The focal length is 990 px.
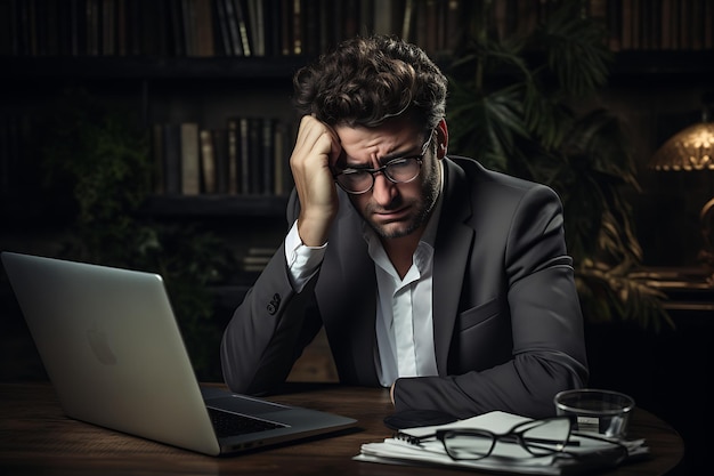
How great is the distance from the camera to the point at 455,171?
1.98 metres

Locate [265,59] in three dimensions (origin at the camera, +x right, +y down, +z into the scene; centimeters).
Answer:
(-34, -66, 367)

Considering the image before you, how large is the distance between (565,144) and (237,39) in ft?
4.18

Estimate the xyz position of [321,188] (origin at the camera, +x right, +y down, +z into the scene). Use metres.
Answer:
(-0.07, -0.09, 1.79)

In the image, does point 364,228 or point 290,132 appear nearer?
point 364,228

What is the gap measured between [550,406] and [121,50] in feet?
8.90

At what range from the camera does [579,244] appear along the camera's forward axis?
322cm

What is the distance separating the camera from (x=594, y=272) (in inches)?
130

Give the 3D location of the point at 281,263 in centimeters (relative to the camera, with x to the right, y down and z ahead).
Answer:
(-14, 5, 179)

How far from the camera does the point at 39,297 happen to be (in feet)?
4.72

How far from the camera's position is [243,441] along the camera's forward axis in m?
1.29

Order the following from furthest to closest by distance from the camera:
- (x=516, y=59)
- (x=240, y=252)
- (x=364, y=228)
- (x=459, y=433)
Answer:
(x=240, y=252)
(x=516, y=59)
(x=364, y=228)
(x=459, y=433)

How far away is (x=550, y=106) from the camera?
3271 mm

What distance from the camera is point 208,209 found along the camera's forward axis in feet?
12.3

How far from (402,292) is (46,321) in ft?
2.42

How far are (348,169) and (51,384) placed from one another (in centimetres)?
63

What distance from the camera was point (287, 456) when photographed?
129 centimetres

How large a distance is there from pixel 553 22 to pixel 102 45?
1.69m

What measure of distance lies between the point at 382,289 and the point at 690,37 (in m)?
2.02

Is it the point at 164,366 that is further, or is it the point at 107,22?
the point at 107,22

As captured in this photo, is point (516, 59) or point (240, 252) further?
point (240, 252)

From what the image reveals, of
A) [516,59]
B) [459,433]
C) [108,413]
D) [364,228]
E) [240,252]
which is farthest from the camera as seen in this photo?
[240,252]

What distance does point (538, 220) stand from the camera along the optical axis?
6.13 feet
